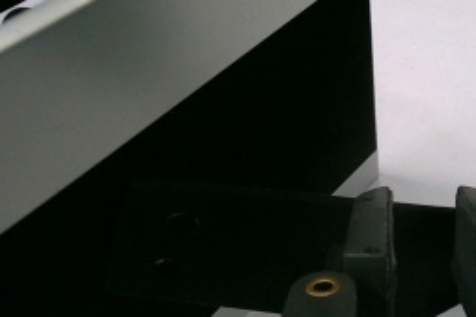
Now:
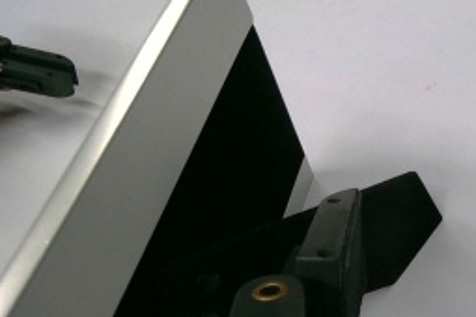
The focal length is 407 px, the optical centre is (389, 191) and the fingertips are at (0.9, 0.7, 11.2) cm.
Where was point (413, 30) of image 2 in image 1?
out of view
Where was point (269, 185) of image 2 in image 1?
[320, 159]
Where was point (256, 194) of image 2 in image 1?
[301, 161]
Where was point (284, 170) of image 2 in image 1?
[345, 154]
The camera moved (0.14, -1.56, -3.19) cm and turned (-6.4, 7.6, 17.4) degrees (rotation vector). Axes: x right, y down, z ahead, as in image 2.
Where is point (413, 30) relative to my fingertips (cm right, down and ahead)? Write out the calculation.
Match in image 1: out of view, so can't triangulate
Depth by eye ≈ 29.9 cm
Right of the camera = (x − centre x) × depth / focal length = (413 − 389) × 29.9 / 407 = 1.8 cm
Down from the camera = (y − centre y) × depth / focal length = (30 − 191) × 29.9 / 407 = -11.8 cm
Offset = (right, down, depth) − fingertips = (1.8, -11.8, 29.9) − (0.9, 0.7, 11.2) = (0.9, -12.5, 18.7) cm
If I closed now, would that point be between the fingertips? no
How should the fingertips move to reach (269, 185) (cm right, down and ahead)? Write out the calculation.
Match in image 1: (320, 159)
Lens distortion: small
Corrected for the turn = (320, 159) rotated by (6.4, -7.6, -17.4) degrees = (249, 143)
Disparity in y = 143 − 185 = -42 px
Pixels from centre = 143 − 191 = -48 px
Depth = (focal length × move down − pixels from centre × move ahead) / disparity = (407 × (-1.56) − (-48) × (-3.19)) / (-42) = (-634.92 − 153.12) / (-42) = -788.04 / (-42) = 18.8 cm
Right of the camera = (x − centre x) × depth / focal length = (269 − 389) × 18.8 / 407 = -5.5 cm
Down from the camera = (y − centre y) × depth / focal length = (185 − 191) × 18.8 / 407 = -0.3 cm
Offset = (right, down, depth) − fingertips = (-5.5, -0.3, 18.8) − (0.9, 0.7, 11.2) = (-6.4, -1.0, 7.6) cm
If I closed now, would that point be between the fingertips? no
